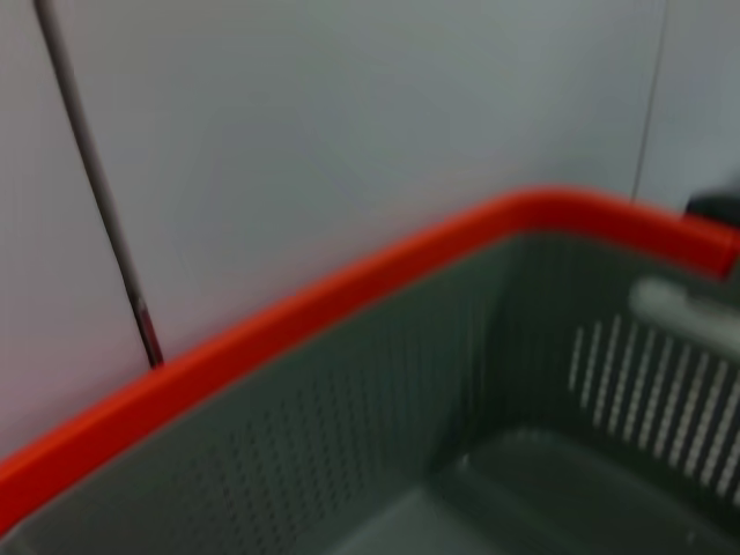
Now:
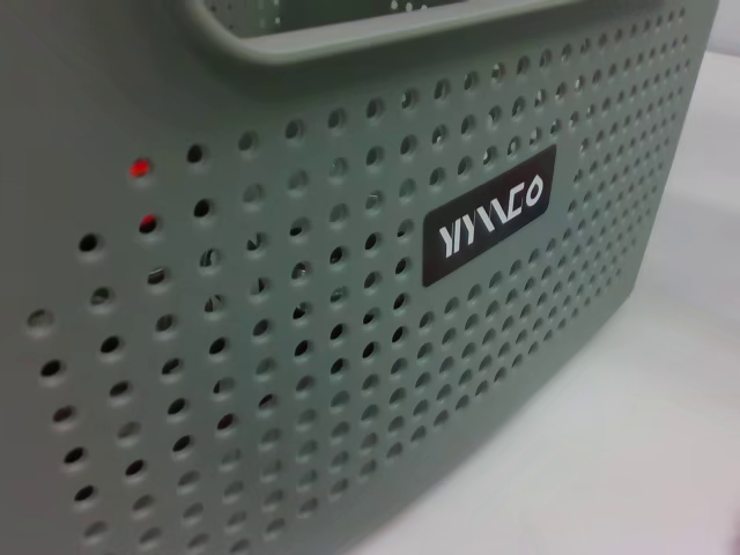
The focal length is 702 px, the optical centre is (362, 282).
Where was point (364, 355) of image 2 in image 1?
out of view
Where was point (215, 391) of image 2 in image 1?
out of view
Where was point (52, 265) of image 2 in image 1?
out of view
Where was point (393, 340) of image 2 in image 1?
out of view
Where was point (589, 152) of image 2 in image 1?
out of view
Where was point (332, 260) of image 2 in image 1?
out of view
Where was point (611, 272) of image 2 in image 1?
out of view
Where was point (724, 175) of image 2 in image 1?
out of view
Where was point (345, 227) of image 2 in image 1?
out of view
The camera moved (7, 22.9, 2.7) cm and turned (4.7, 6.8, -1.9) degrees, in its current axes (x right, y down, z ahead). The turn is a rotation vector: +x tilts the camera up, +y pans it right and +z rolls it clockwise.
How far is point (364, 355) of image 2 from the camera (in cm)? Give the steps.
Match in image 1: out of view, so can't triangulate
Depth ≈ 17.7 cm
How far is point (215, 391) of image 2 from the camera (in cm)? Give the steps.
Match in image 1: out of view, so can't triangulate
Depth ≈ 14.6 cm
